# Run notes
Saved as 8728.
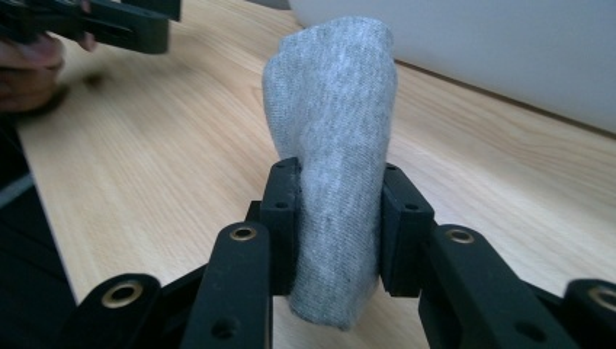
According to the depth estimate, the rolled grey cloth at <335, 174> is 3.1 inches from the camera.
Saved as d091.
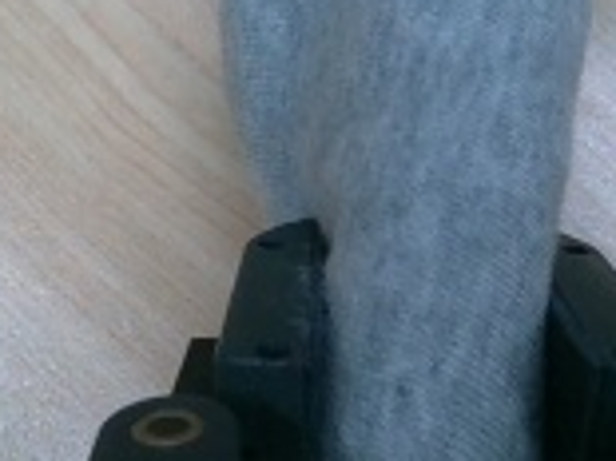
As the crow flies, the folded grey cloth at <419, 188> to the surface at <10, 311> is 2.9 inches.
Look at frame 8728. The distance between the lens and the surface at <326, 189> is 3.1 inches.
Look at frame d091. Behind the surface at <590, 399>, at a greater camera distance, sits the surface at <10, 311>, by 2.2 inches.
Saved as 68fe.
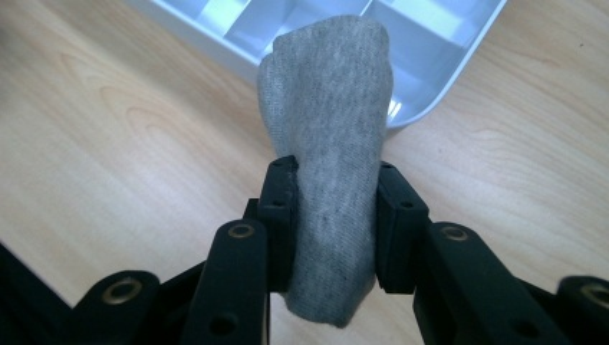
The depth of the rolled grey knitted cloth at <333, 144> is 3.2 inches.
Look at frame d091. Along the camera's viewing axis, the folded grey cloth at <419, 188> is 3.2 inches out.
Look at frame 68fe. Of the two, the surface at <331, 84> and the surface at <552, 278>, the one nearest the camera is the surface at <331, 84>.
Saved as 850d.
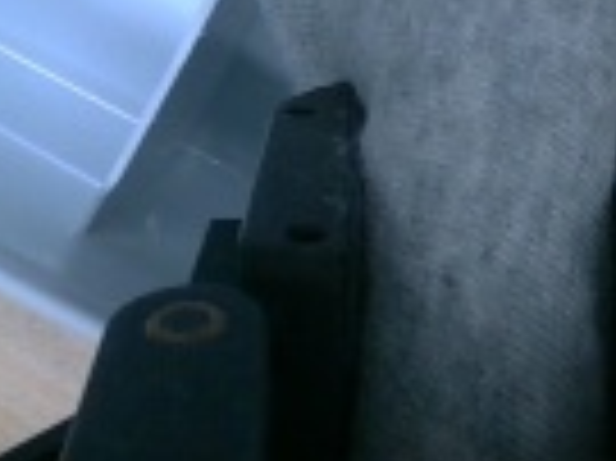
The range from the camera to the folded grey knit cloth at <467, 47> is 3.2 inches.
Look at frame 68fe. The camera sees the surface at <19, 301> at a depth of 9.1 inches.
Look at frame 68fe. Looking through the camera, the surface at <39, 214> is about 9.5 inches away.
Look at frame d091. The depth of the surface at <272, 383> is 2.9 inches.
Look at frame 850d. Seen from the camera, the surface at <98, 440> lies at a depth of 2.4 inches.
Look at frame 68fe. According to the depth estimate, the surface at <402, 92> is 9.1 inches from the camera.
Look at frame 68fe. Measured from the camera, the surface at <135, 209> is 9.3 inches away.
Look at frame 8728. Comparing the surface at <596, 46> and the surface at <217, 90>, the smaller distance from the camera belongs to the surface at <596, 46>.
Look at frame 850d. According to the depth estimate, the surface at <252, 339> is 2.7 inches from the camera.
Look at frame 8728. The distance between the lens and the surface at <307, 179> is 3.3 inches.
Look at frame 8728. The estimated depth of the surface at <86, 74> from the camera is 10.4 inches.
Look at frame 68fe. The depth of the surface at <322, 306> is 3.1 inches.
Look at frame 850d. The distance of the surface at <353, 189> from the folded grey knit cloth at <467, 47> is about 0.6 inches.
